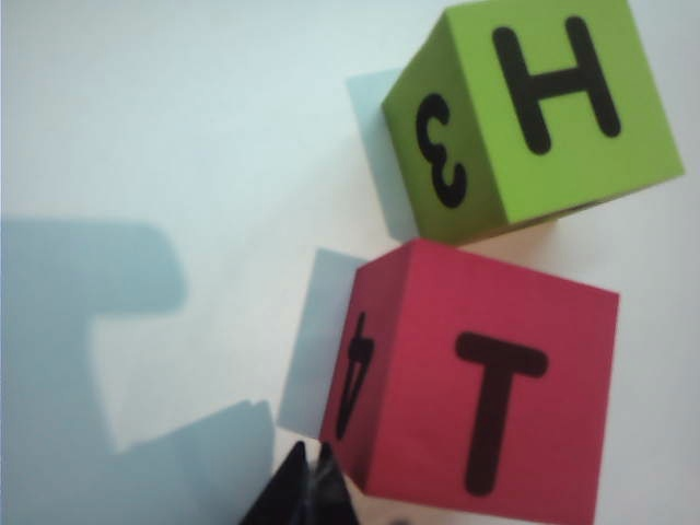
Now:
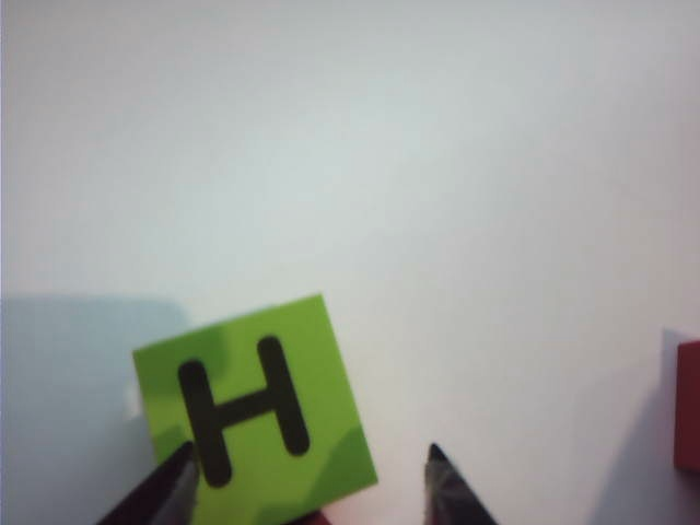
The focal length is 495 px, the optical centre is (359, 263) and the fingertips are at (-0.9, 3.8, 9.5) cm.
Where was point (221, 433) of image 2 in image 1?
[537, 102]
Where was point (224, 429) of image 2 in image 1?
[540, 99]
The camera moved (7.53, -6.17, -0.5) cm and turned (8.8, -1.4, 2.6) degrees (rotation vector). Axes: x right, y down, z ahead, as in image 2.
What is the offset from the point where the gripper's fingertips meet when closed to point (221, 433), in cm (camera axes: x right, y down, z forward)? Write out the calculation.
Same point in image 1: (537, 102)
Lens distortion: small
Corrected for the turn = (537, 102) rotated by (-8.8, 1.4, -2.6) degrees = (538, 174)
Shift in x = 538 - 221 = 317 px
Pixels from centre = 538 - 359 = 179 px
Depth = (focal length * move right - pixels from centre * move ahead) / shift = (495 * 7.53 - 179 * (-0.5)) / 317 = (3727.35 - (-89.5)) / 317 = 3816.85 / 317 = 12.0 cm
Right of the camera = (x - centre x) * depth / focal length = (221 - 359) * 12.0 / 495 = -3.3 cm
Down from the camera = (y - centre y) * depth / focal length = (433 - 263) * 12.0 / 495 = 4.1 cm
From the fingertips = (right, down, depth) - fingertips = (-3.3, 4.1, 12.0) - (-0.9, 3.8, 9.5) = (-2.4, 0.3, 2.5) cm
If I closed now, would that point be between the fingertips? no
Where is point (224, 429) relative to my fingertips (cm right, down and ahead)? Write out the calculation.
Same point in image 1: (540, 99)
Lens distortion: small
Corrected for the turn = (540, 99) rotated by (-8.8, 1.4, -2.6) degrees = (541, 171)
Shift in x = 541 - 224 = 317 px
Pixels from centre = 541 - 359 = 182 px
Depth = (focal length * move right - pixels from centre * move ahead) / shift = (495 * 7.53 - 182 * (-0.5)) / 317 = (3727.35 - (-91)) / 317 = 3818.35 / 317 = 12.0 cm
Right of the camera = (x - centre x) * depth / focal length = (224 - 359) * 12.0 / 495 = -3.3 cm
Down from the camera = (y - centre y) * depth / focal length = (429 - 263) * 12.0 / 495 = 4.0 cm
From the fingertips = (right, down, depth) - fingertips = (-3.3, 4.0, 12.0) - (-0.9, 3.8, 9.5) = (-2.4, 0.2, 2.5) cm
If I closed now, would that point be between the fingertips? no
